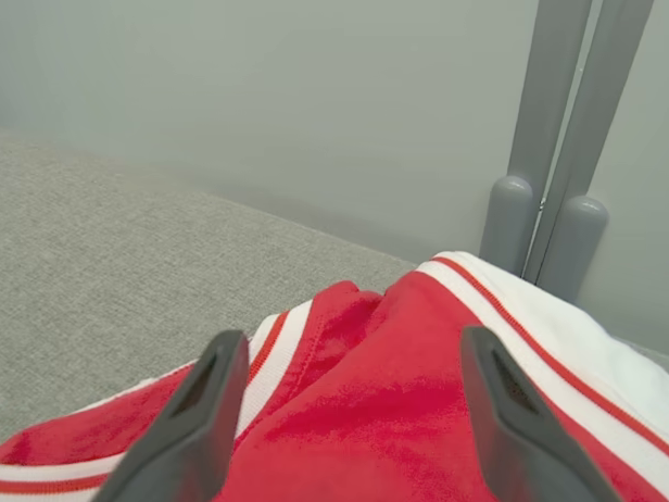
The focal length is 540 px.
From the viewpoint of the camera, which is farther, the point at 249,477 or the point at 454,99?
the point at 454,99

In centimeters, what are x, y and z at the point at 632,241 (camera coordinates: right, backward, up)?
(26.2, -47.3, 0.8)

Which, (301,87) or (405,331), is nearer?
(405,331)

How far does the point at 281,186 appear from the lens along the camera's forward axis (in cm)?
66.4

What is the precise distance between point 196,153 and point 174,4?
18.4 centimetres

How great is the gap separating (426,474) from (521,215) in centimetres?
39.3

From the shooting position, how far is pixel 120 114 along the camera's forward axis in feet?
2.432

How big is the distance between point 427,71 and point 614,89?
15.2cm

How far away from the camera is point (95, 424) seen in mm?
203

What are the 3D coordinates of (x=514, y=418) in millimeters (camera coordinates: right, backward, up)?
(29, -84, -27)

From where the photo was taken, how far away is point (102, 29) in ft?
2.166

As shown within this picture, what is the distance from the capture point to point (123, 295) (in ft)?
0.870

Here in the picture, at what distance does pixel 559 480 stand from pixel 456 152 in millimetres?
469

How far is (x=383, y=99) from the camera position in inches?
20.58

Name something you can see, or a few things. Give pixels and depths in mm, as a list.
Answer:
- wall (248,45): 566 mm

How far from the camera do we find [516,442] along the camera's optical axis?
0.263 ft

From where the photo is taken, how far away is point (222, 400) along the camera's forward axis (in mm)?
88
